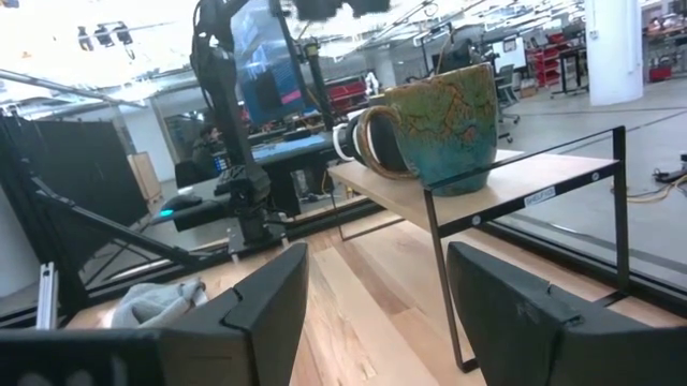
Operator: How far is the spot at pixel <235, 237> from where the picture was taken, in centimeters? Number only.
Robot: 80.6
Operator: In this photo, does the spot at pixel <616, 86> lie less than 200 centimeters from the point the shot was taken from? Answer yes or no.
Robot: No
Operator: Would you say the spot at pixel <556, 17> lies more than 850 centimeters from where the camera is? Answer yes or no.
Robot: No
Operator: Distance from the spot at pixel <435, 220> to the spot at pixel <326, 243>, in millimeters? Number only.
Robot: 441
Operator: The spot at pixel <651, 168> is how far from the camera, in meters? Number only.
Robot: 2.731
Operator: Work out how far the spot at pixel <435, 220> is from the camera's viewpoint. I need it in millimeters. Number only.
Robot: 287
